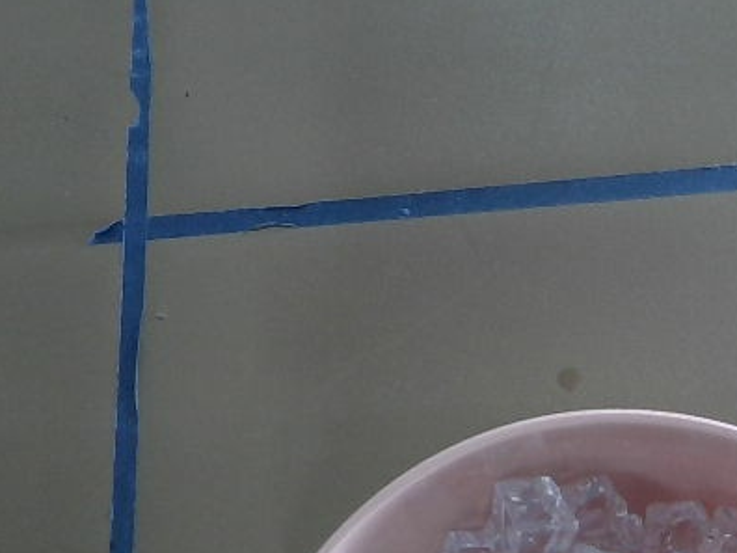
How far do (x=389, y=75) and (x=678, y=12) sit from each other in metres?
0.119

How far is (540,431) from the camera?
221 millimetres

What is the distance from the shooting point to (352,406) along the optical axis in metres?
0.333

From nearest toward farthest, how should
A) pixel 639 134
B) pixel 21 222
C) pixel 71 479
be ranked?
pixel 639 134, pixel 71 479, pixel 21 222

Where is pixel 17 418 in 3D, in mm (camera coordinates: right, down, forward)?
(-142, 57, 362)

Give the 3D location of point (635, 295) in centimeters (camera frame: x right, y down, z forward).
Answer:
(10.1, 0.7, 31.8)

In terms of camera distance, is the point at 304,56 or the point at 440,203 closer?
the point at 440,203

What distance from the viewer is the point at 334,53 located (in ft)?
1.199

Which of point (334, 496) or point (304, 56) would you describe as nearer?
point (334, 496)

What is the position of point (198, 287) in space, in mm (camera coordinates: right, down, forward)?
(-69, 5, 357)

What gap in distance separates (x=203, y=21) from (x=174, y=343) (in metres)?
0.141

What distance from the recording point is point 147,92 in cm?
38.0

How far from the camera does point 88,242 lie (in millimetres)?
371

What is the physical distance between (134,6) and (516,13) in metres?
0.169

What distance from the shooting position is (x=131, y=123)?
0.379 metres

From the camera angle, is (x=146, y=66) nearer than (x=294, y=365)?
No

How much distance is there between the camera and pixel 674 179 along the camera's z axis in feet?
1.062

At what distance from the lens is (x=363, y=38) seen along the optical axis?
0.364 metres

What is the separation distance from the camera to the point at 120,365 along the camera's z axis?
35.7cm

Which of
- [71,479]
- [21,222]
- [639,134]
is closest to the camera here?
[639,134]

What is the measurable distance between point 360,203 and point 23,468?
0.171 m

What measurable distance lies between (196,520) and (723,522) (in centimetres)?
19.3
